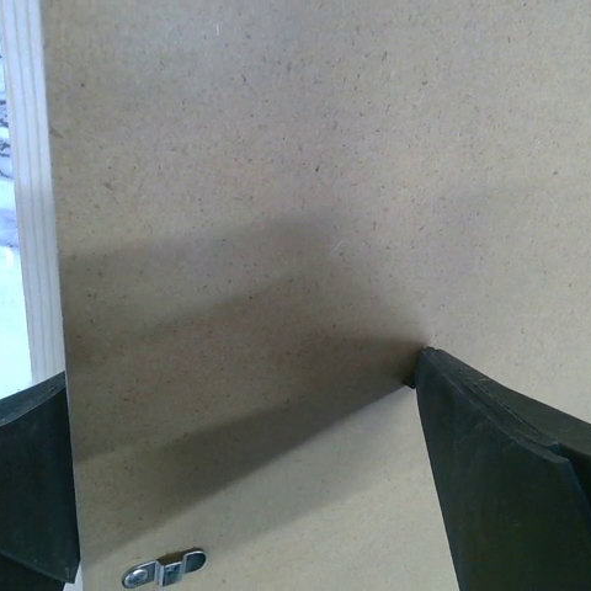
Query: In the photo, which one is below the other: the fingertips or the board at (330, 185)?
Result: The fingertips
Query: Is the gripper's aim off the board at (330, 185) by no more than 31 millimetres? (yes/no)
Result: No
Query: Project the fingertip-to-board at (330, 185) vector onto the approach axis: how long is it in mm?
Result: Roughly 10 millimetres
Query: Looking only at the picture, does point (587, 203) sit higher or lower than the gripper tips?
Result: Higher
